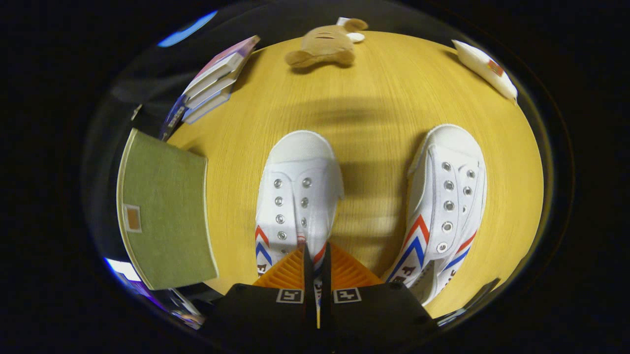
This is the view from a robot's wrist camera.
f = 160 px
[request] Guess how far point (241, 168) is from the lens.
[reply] 23.1 centimeters
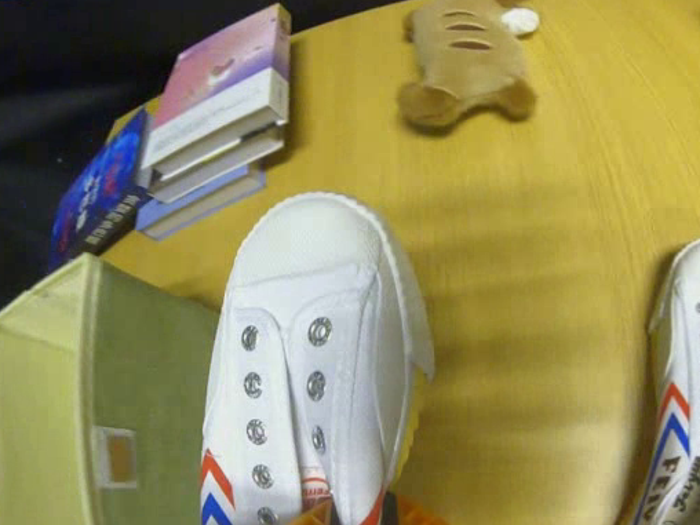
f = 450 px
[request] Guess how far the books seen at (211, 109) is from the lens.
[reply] 42.1 centimeters
